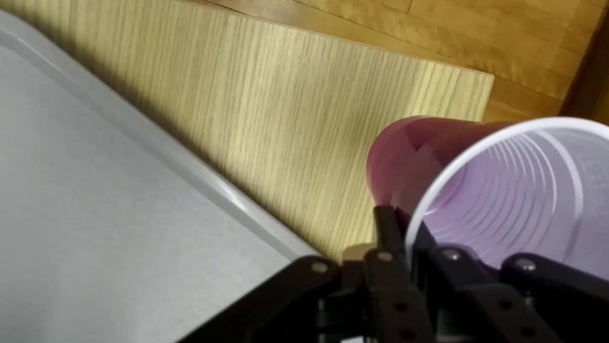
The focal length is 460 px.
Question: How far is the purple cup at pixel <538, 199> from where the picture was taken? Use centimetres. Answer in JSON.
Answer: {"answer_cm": 19.6}

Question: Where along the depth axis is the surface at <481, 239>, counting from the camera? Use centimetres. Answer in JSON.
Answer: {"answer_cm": 22.4}

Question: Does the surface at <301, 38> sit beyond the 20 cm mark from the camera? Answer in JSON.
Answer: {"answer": true}

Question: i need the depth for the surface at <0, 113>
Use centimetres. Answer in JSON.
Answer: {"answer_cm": 27.1}

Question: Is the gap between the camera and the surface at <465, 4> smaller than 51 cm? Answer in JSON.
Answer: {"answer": false}

